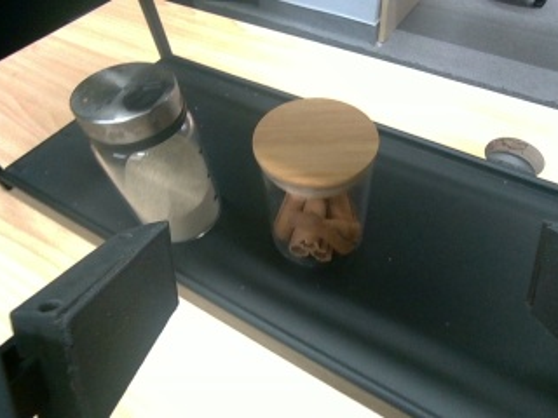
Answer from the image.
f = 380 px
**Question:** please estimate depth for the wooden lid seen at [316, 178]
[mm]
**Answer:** Roughly 180 millimeters

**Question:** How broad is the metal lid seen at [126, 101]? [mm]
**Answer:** Roughly 51 millimeters

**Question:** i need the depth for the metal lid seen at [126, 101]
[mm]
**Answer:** Roughly 184 millimeters

